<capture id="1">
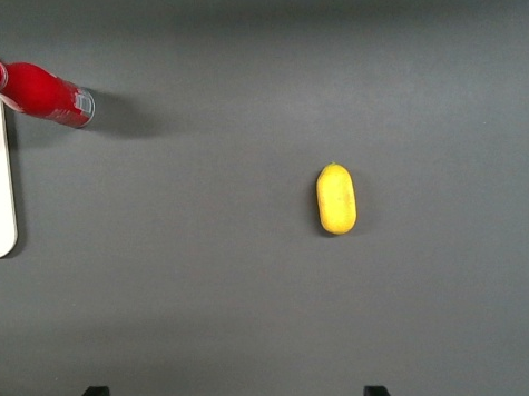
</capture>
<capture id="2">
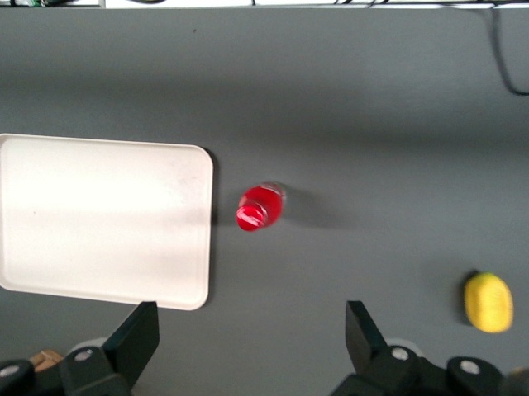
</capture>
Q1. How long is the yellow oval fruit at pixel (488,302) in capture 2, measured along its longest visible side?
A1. approximately 3.3 inches

